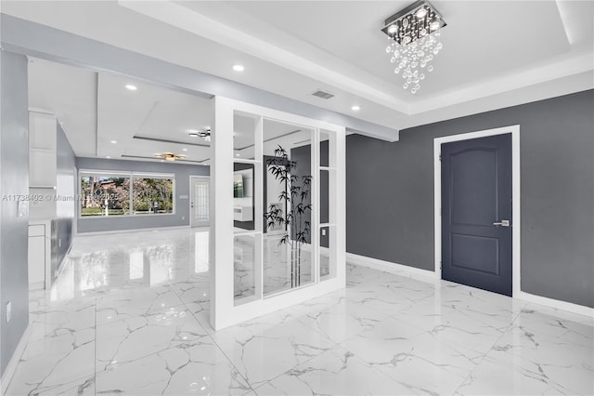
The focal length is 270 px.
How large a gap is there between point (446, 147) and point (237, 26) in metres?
3.68

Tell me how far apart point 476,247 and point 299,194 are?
364 centimetres

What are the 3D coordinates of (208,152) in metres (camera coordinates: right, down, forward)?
(-2.68, -1.36, 8.22)

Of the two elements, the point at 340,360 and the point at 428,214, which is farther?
the point at 428,214

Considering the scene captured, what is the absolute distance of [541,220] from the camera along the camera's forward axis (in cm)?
348

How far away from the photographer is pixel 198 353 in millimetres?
2354

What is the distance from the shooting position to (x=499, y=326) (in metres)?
2.87

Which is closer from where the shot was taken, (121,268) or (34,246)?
(34,246)

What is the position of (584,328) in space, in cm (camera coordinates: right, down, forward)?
(301, 137, 285)

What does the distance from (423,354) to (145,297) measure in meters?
3.38

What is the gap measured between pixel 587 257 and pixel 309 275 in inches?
139

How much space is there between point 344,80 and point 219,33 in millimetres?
1573

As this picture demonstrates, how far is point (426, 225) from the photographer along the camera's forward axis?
4684 mm

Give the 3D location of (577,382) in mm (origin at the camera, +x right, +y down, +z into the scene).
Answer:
(2087, 1369, 2021)

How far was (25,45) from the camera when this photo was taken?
6.24 feet

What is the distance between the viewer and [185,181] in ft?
35.4

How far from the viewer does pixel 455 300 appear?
11.8 ft

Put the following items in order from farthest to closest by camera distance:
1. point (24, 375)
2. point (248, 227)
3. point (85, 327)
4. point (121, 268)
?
1. point (248, 227)
2. point (121, 268)
3. point (85, 327)
4. point (24, 375)

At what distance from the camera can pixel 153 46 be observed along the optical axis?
7.27 ft

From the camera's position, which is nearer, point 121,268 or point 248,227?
point 121,268

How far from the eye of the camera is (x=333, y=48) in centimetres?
263

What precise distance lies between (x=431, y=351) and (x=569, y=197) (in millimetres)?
2654

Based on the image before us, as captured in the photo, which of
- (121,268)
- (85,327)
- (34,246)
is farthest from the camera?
(121,268)
